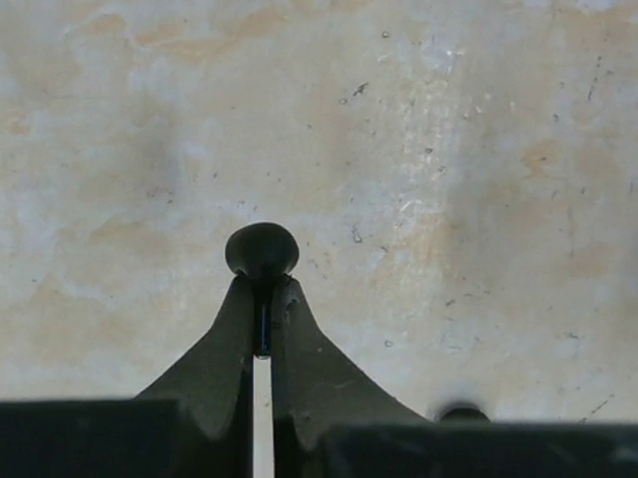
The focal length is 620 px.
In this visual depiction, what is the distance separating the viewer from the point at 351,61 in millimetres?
209

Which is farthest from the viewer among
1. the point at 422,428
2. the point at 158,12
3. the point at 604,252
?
the point at 604,252

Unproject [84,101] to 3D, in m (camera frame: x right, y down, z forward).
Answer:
(-0.079, -0.046, 0.198)

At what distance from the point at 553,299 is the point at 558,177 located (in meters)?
0.049

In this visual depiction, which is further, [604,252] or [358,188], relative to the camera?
[604,252]

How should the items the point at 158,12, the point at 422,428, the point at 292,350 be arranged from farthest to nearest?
1. the point at 158,12
2. the point at 292,350
3. the point at 422,428

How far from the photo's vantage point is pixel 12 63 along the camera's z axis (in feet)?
0.626

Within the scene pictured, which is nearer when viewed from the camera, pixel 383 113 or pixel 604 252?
pixel 383 113

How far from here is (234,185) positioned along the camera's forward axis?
0.215 m

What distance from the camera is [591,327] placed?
0.258 metres

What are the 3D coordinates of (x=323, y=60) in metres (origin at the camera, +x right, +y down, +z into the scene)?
(0.001, -0.061, 0.208)

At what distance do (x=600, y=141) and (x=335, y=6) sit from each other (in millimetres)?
110

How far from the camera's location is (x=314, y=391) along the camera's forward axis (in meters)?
0.083

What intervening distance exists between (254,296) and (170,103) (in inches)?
3.92

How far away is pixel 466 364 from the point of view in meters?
0.254

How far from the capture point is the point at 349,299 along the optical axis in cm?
23.7

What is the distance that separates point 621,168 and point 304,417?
20.7 centimetres

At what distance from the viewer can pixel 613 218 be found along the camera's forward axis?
0.244 m

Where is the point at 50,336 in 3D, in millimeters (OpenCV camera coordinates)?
(-100, 36, 221)

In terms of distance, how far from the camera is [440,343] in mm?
249

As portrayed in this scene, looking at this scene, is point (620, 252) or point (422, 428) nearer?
point (422, 428)

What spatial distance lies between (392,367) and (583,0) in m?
0.151

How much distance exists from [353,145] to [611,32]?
9.9 cm
